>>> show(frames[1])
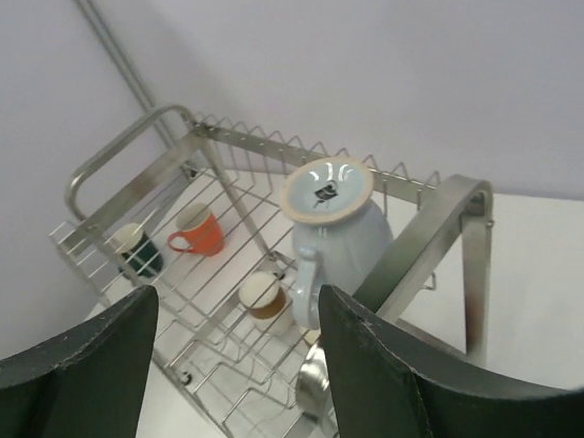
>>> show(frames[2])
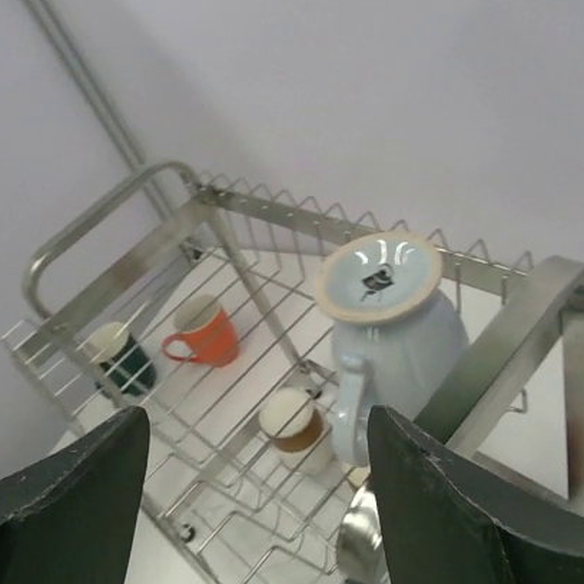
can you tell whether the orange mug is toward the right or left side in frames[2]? left
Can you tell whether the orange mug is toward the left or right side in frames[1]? left
